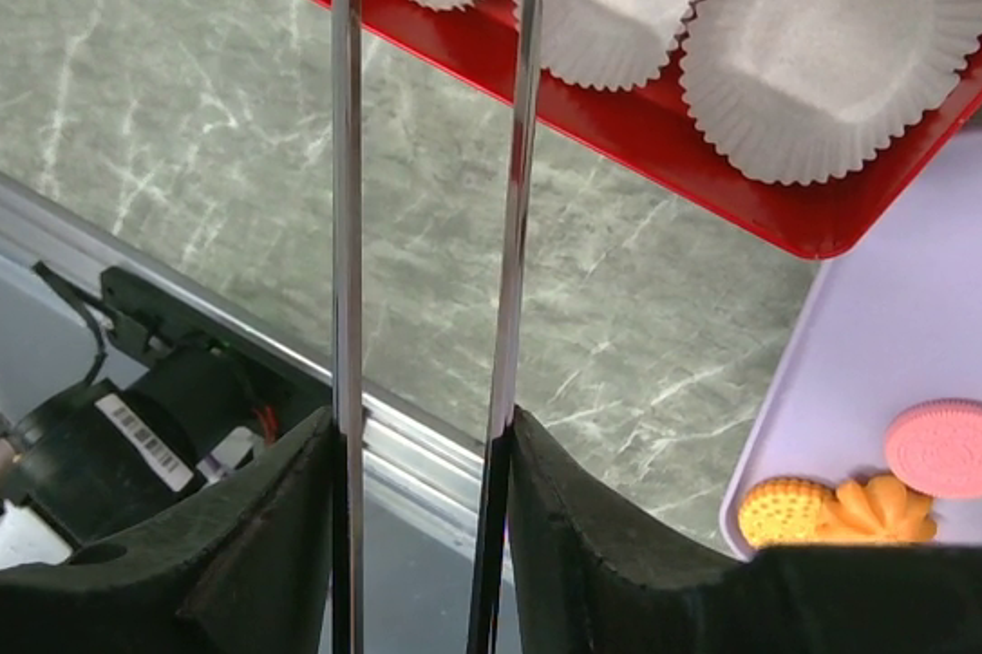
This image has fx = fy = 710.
[request] If the robot turns its camera a little to the left, does the pink cookie move toward the middle of the view?
[reply] No.
[request] If a crop mistakenly cut the pink cookie out of the photo, which half was kept, right or left?
[reply] Left.
